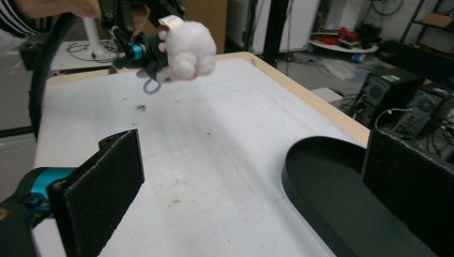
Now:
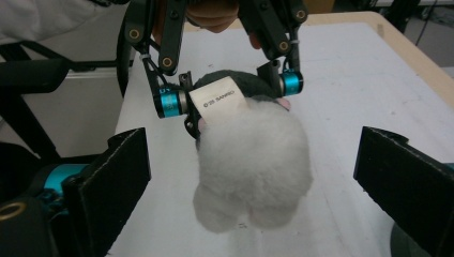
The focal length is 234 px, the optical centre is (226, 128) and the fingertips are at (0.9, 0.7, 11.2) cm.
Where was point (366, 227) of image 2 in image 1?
[266, 177]
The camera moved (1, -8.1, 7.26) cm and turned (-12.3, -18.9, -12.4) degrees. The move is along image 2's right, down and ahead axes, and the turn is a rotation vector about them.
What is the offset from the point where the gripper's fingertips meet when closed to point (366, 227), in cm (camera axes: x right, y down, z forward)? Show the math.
Same point in image 1: (266, 177)
Lens distortion: small
Corrected for the turn = (266, 177) rotated by (12.3, 18.9, 12.4) degrees = (343, 146)
Shift in y = 146 − 227 = -81 px
Pixels from centre = 146 − 128 = 18 px
Depth = (focal length × move down − pixels from centre × move ahead) / shift = (234 × (-8.1) − 18 × 7.26) / (-81) = (-1895.4 − 130.68) / (-81) = -2026.08 / (-81) = 25.0 cm
Right of the camera ≈ 15.1 cm
Down from the camera ≈ 10.8 cm
Offset = (right, down, depth) − fingertips = (15.1, 10.8, 25.0) − (0.9, 0.7, 11.2) = (14.2, 10.1, 13.8) cm
Would closing now pinch that exact spot? no
